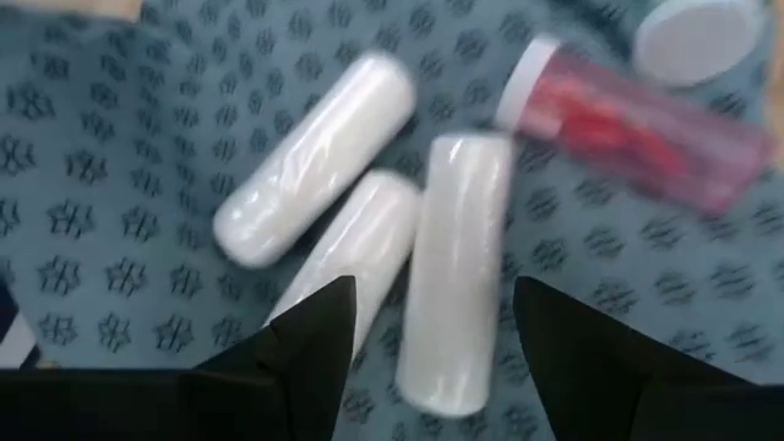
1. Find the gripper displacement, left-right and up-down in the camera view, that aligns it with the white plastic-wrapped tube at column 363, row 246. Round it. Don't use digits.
Left two centimetres; up one centimetre
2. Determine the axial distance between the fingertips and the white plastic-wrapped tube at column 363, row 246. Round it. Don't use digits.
Two centimetres
